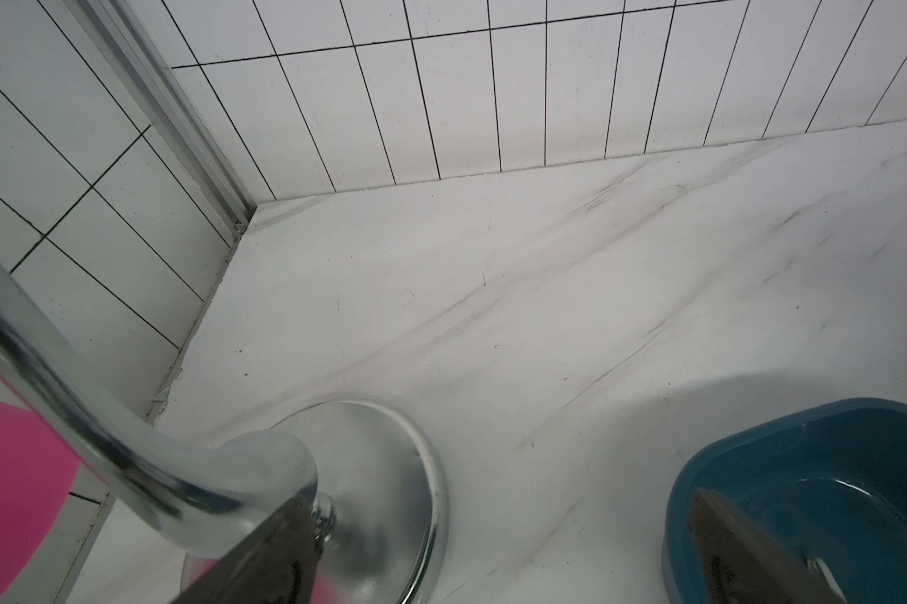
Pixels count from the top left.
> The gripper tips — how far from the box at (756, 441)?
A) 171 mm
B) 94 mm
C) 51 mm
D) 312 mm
A
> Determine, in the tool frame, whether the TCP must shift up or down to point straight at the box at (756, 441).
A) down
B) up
A
